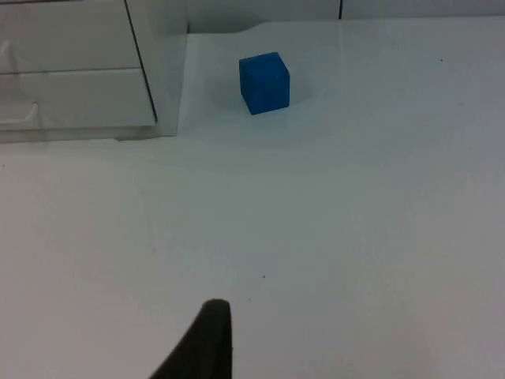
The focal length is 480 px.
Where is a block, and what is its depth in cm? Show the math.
Pixel: (263, 81)
Opposite edges: (259, 55), (271, 110)
Size in pixels = √((271 − 259)² + (110 − 55)²) = 56 px
Physical size ≈ 6.6 cm
Distance from the camera = focal length × physical size ÷ size in pixels = 480 × 6.6 ÷ 56 = 56.6 cm
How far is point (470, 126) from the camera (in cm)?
55.7
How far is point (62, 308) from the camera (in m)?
0.433
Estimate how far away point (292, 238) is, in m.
0.468
